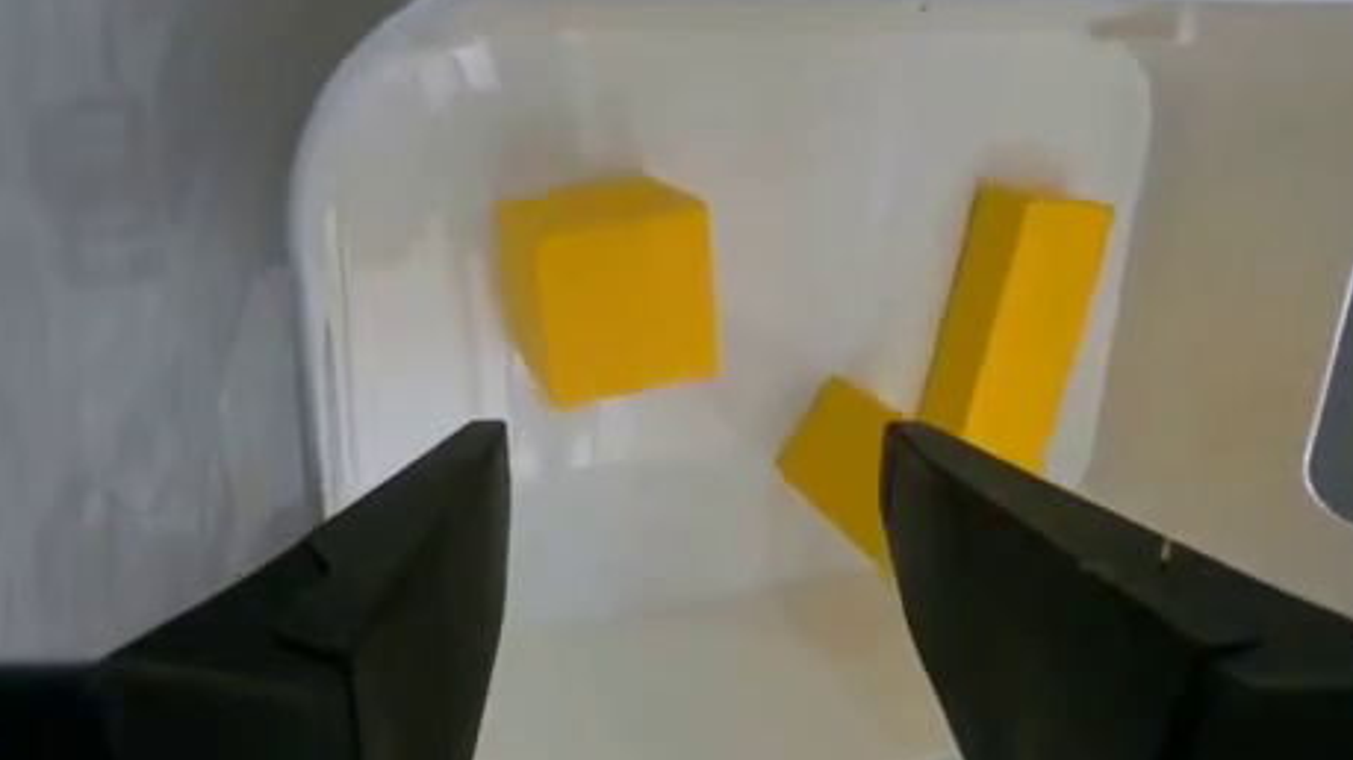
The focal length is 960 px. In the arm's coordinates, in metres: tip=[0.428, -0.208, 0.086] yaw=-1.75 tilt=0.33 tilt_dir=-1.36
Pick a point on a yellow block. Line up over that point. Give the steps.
Yellow block: pixel (1039, 234)
Spot straight below the gripper: (570, 353)
Gap right in the picture ≈ 0.105 m
Gap up in the picture ≈ 0.012 m
Picture right, in the arm's axes = (cos(yaw), sin(yaw)) = (cos(-1.75), sin(-1.75)) = (-0.178, -0.984)
Picture up, in the arm's axes = (-sin(yaw), cos(yaw)) = (0.984, -0.178)
Move = gap right × picture right + gap up × picture up = 0.105 × (-0.178, -0.984) + 0.012 × (0.984, -0.178) = (-0.007, -0.105) m
Target = tip + move = (0.428, -0.208) + (-0.007, -0.105) = (0.421, -0.313) m
Distance to move = √((-0.007)² + (-0.105)²) = 0.105 m
Lined up before moving (within 0.02 m)? 0.105 ≥ 0.02, so no
